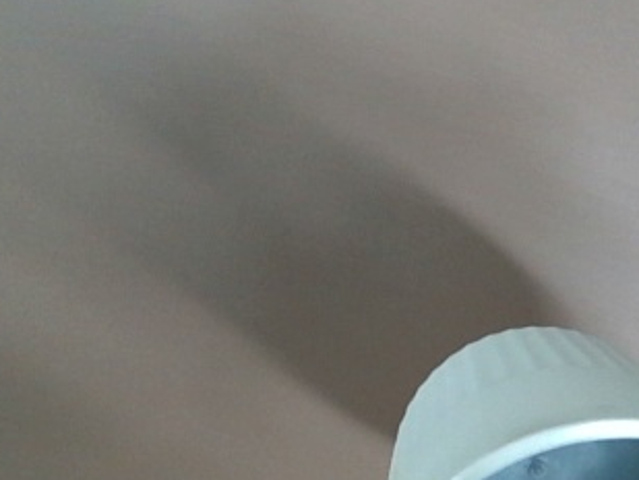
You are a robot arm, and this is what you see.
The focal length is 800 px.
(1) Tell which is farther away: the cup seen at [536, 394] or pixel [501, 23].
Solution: pixel [501, 23]
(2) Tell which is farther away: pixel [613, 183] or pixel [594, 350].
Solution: pixel [613, 183]
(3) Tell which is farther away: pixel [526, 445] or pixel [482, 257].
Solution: pixel [482, 257]
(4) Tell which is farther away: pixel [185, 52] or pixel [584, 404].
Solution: pixel [185, 52]
